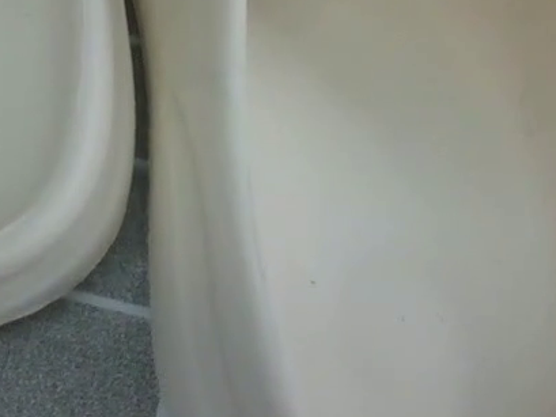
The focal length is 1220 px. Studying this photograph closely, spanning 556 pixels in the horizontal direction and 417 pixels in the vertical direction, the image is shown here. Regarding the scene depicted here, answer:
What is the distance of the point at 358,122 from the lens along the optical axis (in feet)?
0.89

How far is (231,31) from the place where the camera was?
23.8 centimetres

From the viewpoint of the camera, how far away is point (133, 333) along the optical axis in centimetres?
24.0

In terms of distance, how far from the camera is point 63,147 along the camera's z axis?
0.22 meters

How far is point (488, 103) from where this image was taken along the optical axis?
279 mm

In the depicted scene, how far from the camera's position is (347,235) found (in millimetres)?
247

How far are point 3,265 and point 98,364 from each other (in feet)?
0.11

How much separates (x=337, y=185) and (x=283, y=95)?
26 mm

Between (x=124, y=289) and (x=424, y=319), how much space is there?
6.0 centimetres

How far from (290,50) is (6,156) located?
7.8 cm

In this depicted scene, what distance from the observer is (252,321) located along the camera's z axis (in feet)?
0.68

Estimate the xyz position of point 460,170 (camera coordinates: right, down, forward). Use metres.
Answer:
(0.039, -0.008, 0.267)

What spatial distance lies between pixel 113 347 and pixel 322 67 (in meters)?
0.08

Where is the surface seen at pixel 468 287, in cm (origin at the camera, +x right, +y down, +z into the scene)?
(3.7, 1.5, 24.5)

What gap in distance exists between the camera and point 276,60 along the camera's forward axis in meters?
0.27

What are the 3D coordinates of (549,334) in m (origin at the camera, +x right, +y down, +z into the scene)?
(0.051, 0.024, 0.238)

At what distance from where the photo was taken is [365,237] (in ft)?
0.81
